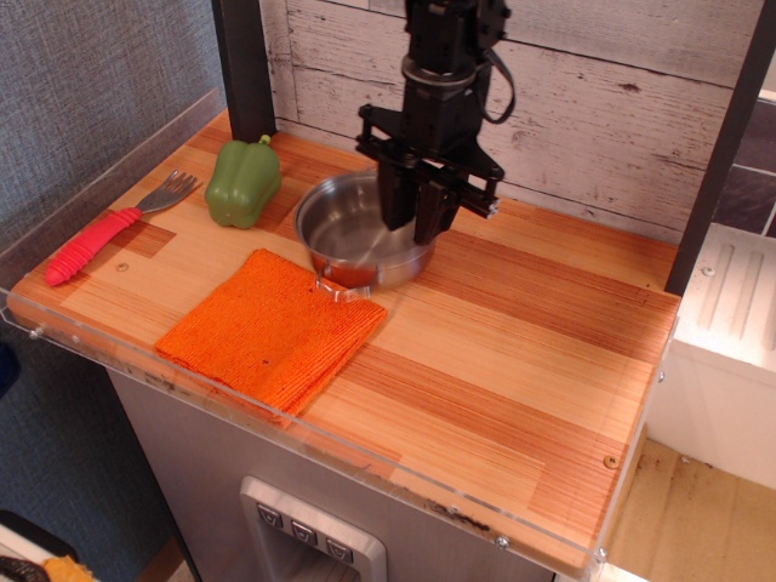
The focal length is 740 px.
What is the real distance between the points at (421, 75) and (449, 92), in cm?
1.8
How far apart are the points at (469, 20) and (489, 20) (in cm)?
1.0
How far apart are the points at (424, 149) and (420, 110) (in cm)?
2.3
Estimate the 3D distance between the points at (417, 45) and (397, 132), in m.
0.058
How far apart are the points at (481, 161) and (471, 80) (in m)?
0.046
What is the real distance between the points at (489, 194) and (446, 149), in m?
0.035
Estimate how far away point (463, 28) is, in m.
0.368
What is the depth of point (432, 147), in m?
0.412
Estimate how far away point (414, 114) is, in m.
0.409
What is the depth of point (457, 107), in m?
0.405
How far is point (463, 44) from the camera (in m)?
0.377
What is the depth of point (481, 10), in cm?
35.8
